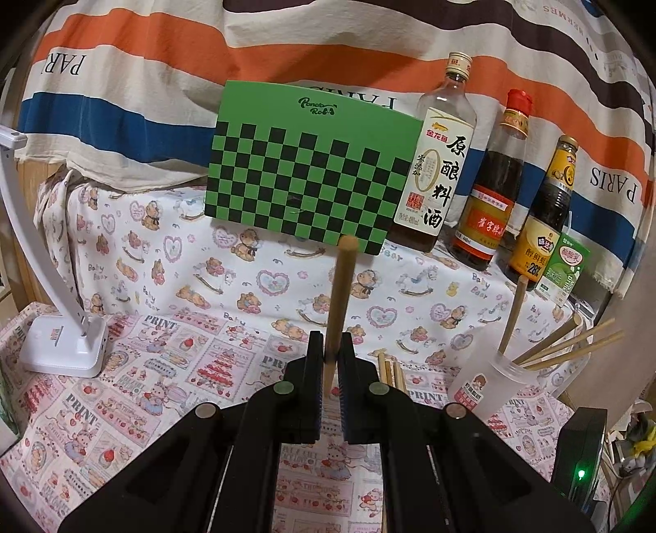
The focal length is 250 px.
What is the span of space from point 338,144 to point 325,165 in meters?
0.021

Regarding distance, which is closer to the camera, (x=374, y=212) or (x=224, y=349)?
(x=374, y=212)

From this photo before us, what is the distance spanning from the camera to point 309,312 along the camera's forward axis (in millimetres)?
290

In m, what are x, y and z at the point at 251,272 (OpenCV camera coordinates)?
(-0.082, -0.001, 0.267)

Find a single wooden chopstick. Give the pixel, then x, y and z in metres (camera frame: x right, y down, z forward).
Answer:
[342, 287], at (0.006, 0.005, 0.094)

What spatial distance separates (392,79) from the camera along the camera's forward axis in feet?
0.855

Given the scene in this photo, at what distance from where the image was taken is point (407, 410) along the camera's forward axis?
68mm

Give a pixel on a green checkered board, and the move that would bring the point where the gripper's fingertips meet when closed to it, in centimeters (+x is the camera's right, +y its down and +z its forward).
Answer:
(308, 172), offset (-1.5, -11.8, 6.7)

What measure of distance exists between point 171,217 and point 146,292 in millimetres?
119

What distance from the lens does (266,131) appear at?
0.591 feet

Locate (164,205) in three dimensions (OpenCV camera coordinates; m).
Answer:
(-0.185, -0.077, 0.237)

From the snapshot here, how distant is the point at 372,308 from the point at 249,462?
0.249 metres

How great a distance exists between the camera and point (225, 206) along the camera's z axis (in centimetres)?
21.4

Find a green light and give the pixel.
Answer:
(581, 473)

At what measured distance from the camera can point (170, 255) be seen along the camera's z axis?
0.258 m

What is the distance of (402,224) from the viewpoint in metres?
0.269

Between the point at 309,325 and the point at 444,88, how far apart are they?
1.062 feet

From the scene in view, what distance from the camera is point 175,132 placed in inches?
8.79

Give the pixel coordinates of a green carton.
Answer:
(566, 271)

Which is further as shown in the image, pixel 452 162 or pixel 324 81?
pixel 324 81

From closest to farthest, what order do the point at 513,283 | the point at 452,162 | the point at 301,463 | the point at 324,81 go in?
the point at 301,463 → the point at 452,162 → the point at 324,81 → the point at 513,283
